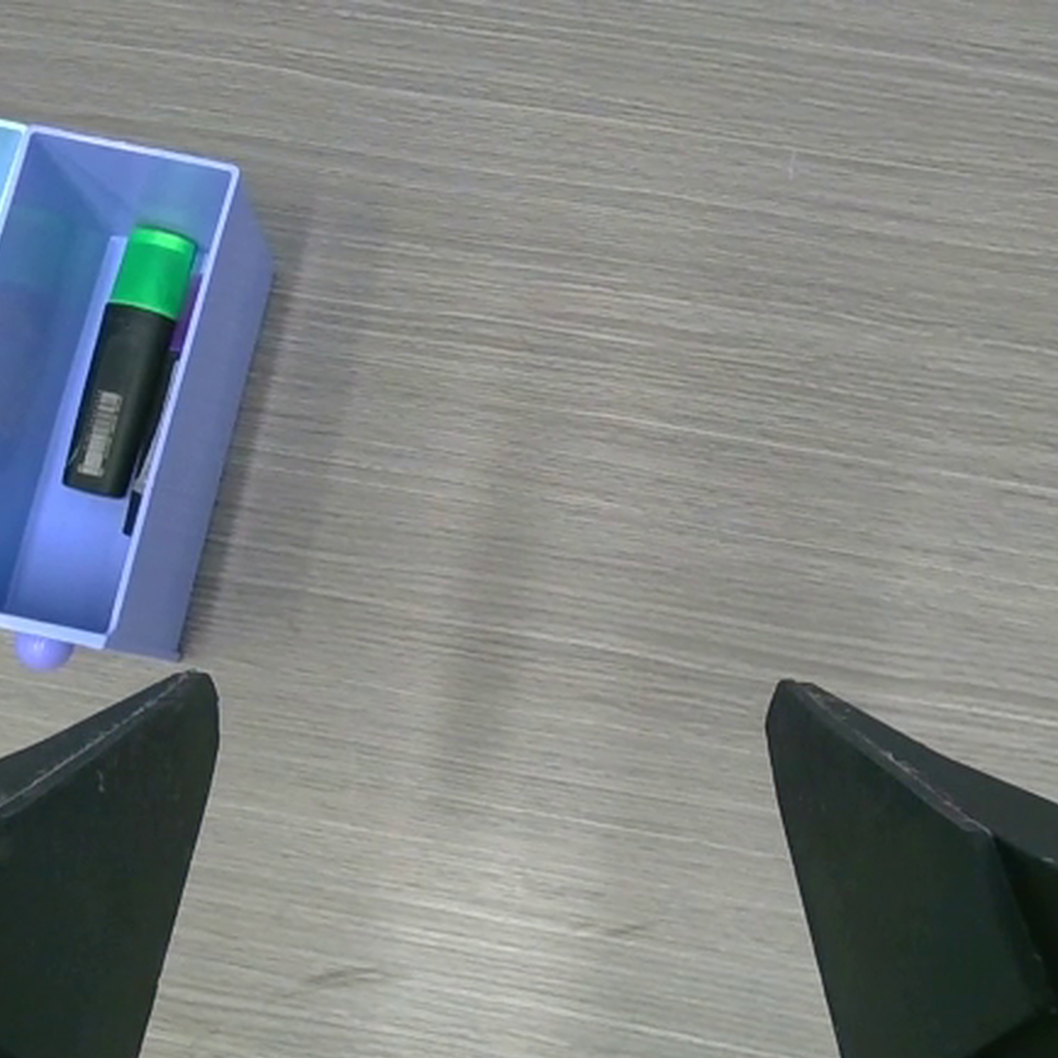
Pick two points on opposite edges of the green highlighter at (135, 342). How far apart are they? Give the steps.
True span ~ 10.7 cm
Edges: (97, 494), (165, 230)
Apparent span = sqrt((165 - 97)**2 + (494 - 230)**2) = 273 px
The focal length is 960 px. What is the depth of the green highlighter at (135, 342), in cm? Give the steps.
Depth = focal length * true span / apparent span = 960 * 10.7 / 273 = 37.6 cm
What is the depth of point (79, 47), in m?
0.41
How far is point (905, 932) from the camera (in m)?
0.10
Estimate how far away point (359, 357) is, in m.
0.38
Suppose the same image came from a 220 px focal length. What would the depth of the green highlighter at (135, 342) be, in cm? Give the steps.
Depth = focal length * true span / apparent span = 220 * 10.7 / 273 = 8.6 cm
